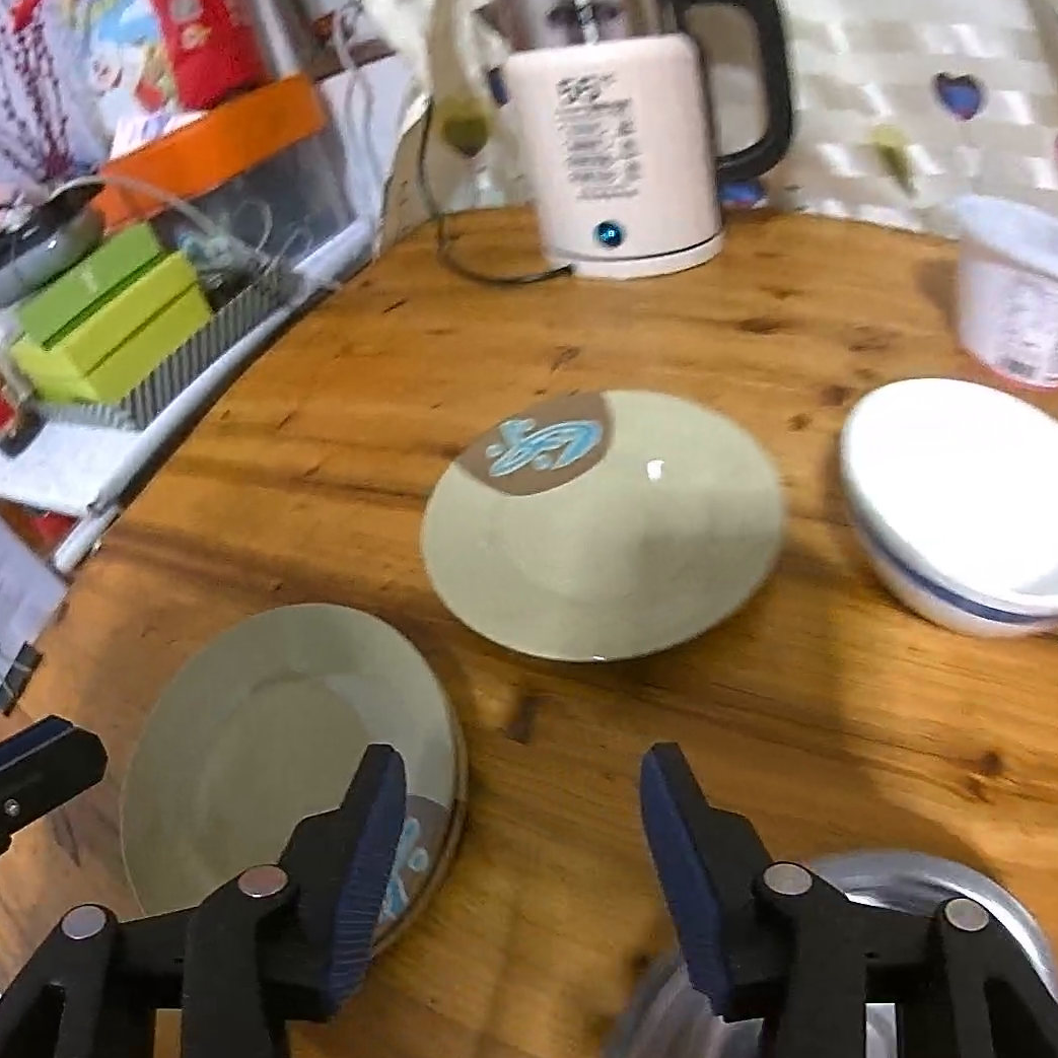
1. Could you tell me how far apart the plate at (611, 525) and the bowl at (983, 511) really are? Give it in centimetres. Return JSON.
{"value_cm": 15.7}
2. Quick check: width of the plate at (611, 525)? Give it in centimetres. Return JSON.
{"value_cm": 14.8}
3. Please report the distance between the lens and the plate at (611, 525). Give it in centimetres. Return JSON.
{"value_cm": 25.7}
